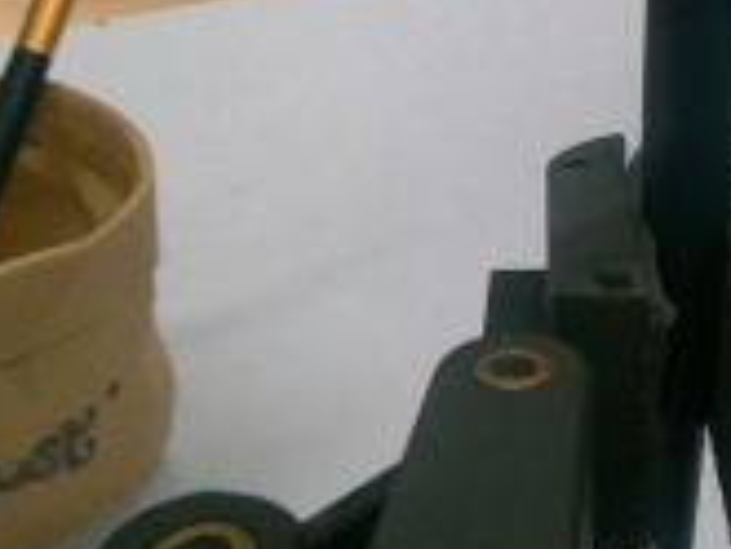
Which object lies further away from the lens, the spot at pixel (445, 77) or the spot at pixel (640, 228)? spot at pixel (445, 77)
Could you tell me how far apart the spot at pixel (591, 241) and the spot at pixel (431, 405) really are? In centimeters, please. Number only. 2.3
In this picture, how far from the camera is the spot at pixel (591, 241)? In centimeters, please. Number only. 8.4
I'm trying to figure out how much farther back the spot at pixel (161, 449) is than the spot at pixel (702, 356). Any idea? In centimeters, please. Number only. 14.2
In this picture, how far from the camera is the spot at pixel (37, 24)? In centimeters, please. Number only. 20.9
